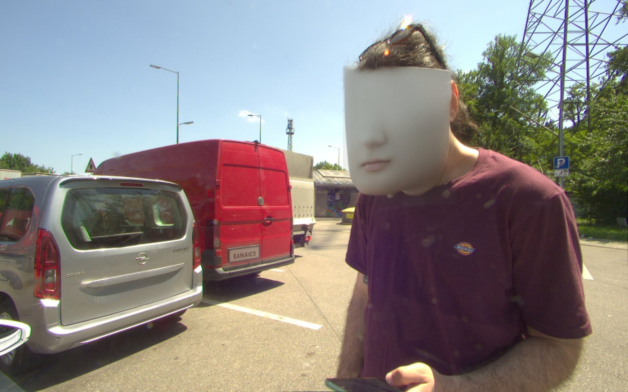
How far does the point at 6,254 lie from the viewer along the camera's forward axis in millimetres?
2868

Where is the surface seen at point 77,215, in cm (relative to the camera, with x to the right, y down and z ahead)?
(-224, 12, 304)

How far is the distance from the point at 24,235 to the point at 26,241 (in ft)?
2.37

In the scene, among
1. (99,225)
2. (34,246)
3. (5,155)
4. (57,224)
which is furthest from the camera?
(5,155)

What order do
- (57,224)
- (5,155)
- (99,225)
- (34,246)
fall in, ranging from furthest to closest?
(5,155) > (99,225) > (57,224) > (34,246)

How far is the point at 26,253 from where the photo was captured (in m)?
2.65

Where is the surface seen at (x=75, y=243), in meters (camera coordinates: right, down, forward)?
(-2.12, 0.36, 2.85)

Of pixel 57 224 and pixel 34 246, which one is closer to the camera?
pixel 34 246

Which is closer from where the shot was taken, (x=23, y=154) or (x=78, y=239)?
(x=78, y=239)

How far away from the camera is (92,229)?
3.15 m

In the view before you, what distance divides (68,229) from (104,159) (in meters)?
5.33

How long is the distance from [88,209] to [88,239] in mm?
350

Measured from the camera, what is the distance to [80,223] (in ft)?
9.83

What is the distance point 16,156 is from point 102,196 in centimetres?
8749

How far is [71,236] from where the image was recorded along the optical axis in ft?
9.09

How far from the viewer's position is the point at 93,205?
127 inches

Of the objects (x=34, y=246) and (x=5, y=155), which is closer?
(x=34, y=246)

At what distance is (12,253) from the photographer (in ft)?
9.24

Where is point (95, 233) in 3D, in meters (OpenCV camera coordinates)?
(-2.17, 0.30, 3.19)

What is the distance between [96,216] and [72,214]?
443 millimetres

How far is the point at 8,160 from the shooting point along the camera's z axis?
66369 mm

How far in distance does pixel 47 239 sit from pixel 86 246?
0.92ft

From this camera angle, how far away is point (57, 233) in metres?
2.75
